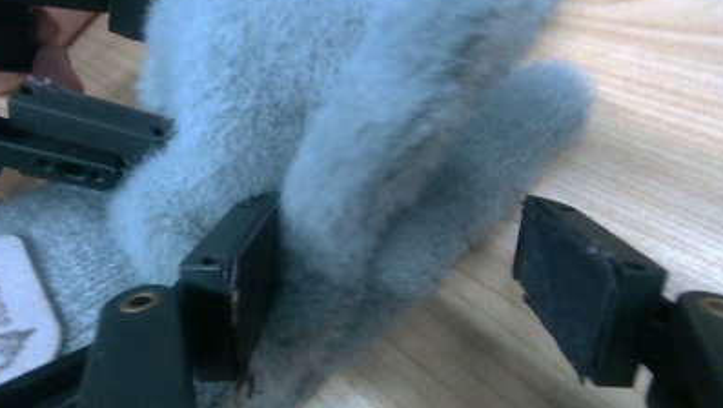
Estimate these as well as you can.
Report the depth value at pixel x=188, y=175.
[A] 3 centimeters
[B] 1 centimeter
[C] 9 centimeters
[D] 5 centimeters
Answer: C
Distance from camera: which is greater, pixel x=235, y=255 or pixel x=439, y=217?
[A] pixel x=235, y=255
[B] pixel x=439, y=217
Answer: B
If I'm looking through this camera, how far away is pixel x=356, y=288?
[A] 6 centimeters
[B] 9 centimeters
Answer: B
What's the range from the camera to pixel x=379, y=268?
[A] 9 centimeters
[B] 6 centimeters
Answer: A
